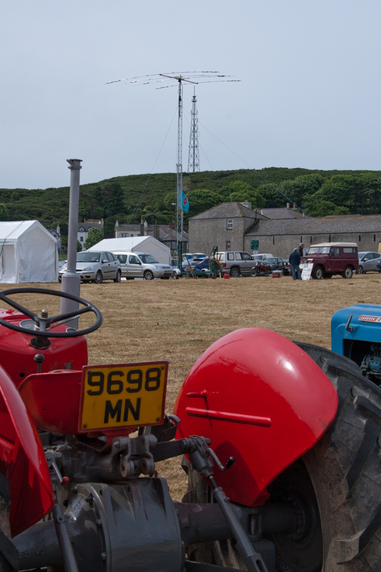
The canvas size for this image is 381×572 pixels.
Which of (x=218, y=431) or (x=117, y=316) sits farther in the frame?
(x=117, y=316)

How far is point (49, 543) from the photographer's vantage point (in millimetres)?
1756

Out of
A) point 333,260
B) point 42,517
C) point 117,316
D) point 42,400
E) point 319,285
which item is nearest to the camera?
point 42,517

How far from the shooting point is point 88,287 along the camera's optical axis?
23.4 meters

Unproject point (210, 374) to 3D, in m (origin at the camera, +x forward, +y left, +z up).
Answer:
(2.30, -0.08, -0.36)

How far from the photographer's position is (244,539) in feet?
5.83

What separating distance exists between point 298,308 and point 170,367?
861cm

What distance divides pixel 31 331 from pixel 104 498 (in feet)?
2.66

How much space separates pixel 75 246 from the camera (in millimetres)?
5042

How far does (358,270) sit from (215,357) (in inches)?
1403

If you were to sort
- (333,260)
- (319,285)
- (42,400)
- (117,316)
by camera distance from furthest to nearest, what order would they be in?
(333,260), (319,285), (117,316), (42,400)

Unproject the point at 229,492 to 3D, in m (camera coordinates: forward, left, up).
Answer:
(2.12, -0.15, -0.77)

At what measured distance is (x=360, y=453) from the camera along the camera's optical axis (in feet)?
6.12

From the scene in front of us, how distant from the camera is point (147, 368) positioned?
1901 millimetres

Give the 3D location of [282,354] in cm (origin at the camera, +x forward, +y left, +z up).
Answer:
(210, -34, -25)

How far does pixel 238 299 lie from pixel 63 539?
16278 millimetres

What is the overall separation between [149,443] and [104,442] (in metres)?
0.32

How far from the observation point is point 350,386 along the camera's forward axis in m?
2.09

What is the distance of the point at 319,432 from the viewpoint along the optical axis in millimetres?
1859

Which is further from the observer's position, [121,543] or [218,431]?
[218,431]

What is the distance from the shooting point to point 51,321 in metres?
2.53

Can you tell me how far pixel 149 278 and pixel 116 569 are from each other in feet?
95.2
